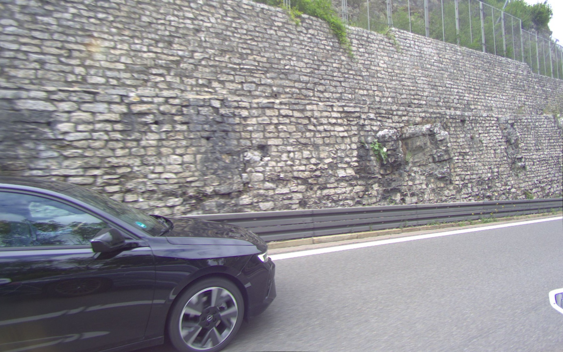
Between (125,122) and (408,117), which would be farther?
(408,117)

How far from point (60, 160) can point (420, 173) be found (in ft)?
34.3

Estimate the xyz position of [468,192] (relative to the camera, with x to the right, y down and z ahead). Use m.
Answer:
(7.54, 0.58, 11.78)

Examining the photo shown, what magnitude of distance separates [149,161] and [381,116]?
7.46m

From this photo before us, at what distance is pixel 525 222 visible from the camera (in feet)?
32.8

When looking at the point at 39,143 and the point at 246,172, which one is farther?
the point at 246,172

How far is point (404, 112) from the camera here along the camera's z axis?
1069 cm

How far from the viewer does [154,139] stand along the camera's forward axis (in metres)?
5.96

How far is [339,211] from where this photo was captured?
7.56m

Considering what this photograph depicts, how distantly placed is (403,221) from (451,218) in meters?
2.56

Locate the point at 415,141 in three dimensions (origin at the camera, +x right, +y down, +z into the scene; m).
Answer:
(4.73, -1.27, 10.37)

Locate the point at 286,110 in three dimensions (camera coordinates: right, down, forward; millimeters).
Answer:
(81, -1764, 7880)

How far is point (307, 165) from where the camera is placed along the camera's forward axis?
787 cm

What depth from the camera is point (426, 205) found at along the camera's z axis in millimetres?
9456

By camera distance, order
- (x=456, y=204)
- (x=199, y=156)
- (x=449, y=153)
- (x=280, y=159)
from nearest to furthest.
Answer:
(x=199, y=156) → (x=280, y=159) → (x=456, y=204) → (x=449, y=153)

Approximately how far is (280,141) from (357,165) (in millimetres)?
2660

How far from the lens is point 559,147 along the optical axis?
59.6 feet

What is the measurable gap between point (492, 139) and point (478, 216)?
16.4ft

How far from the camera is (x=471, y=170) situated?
12294 millimetres

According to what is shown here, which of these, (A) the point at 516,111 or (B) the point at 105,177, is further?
(A) the point at 516,111

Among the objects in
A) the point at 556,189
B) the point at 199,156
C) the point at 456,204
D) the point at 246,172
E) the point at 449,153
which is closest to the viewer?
the point at 199,156

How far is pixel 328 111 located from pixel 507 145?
11.7m

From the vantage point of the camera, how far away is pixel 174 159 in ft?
20.2
